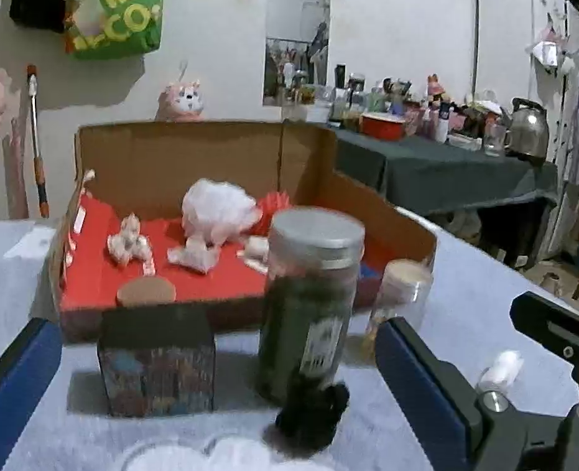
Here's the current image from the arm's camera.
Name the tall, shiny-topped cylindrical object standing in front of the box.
a jar with a silver lid
Am I right that the white puff at pixel (x=219, y=206) is closer to the camera than the black fuzzy ball at pixel (x=313, y=412), or not? Return a boolean.
False
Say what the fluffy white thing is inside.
the large brown box
Which has the larger distance to the camera, the cardboard box at pixel (x=378, y=209) or point (x=139, y=70)?
Point (x=139, y=70), I'd say.
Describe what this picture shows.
A brown open box with a red interior holds soft white items on a pale table, with jars, a dark block and a dark fuzzy ball in front, dark gripper parts at the edges and a cluttered dark-covered table behind.
